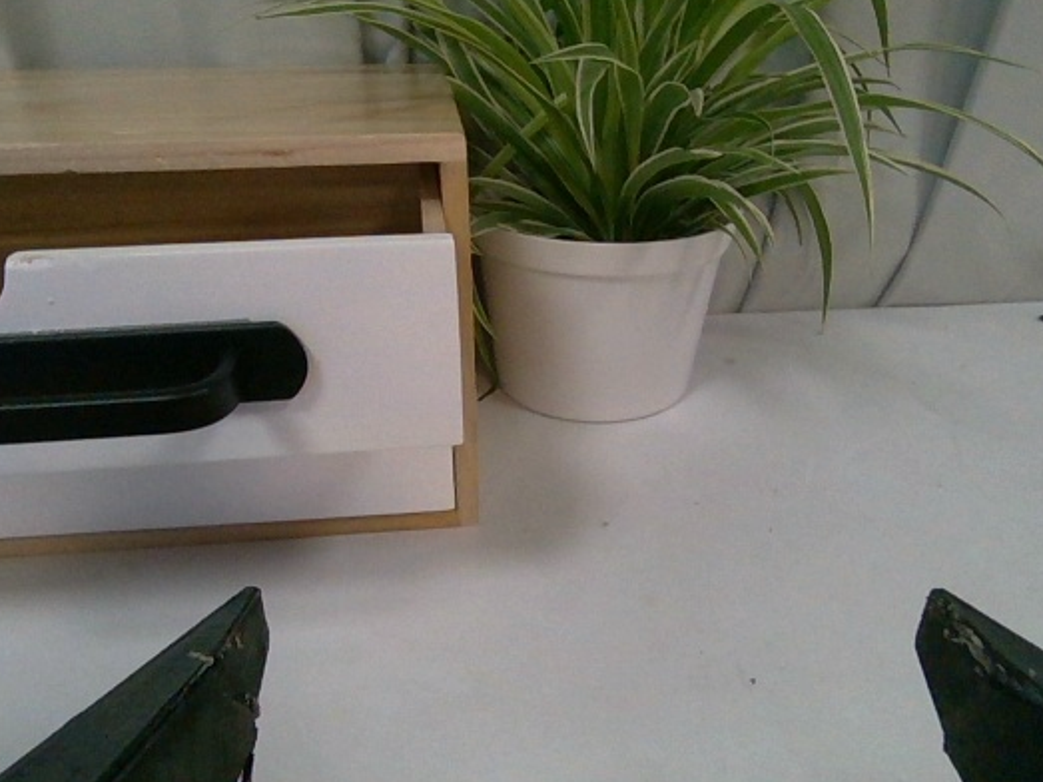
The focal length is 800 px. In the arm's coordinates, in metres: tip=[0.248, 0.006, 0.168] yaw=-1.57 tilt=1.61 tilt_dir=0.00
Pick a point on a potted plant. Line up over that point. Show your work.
Potted plant: pixel (651, 88)
Where the gripper would land: below the picture
Error right in the picture ~ 0.068 m
Error up in the picture ~ 0.388 m
Picture right, in the arm's axes = (cos(yaw), sin(yaw)) = (cos(-1.57), sin(-1.57)) = (0.001, -1.000)
Picture up, in the arm's axes = (-sin(yaw), cos(yaw)) = (1.000, 0.001)
Move = error right * picture right + error up * picture up = 0.068 * (0.001, -1.000) + 0.388 * (1.000, 0.001) = (0.388, -0.068) m
Target = tip + move = (0.248, 0.006) + (0.388, -0.068) = (0.636, -0.062) m
Length of the move = sqrt(0.388**2 + (-0.068)**2) = 0.394 m
Lined up to begin with (within 0.02 m)? 0.394 >= 0.02, so no
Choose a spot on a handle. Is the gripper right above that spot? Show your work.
Handle: pixel (144, 380)
Where the gripper would land: below the picture
Error right in the picture ~ -0.129 m
Error up in the picture ~ 0.159 m
Picture right, in the arm's axes = (cos(yaw), sin(yaw)) = (cos(-1.57), sin(-1.57)) = (0.001, -1.000)
Picture up, in the arm's axes = (-sin(yaw), cos(yaw)) = (1.000, 0.001)
Move = error right * picture right + error up * picture up = -0.129 * (0.001, -1.000) + 0.159 * (1.000, 0.001) = (0.159, 0.129) m
Target = tip + move = (0.248, 0.006) + (0.159, 0.129) = (0.407, 0.135) m
Length of the move = sqrt(0.159**2 + 0.129**2) = 0.205 m
Lined up (within 0.02 m)? 0.205 >= 0.02, so no
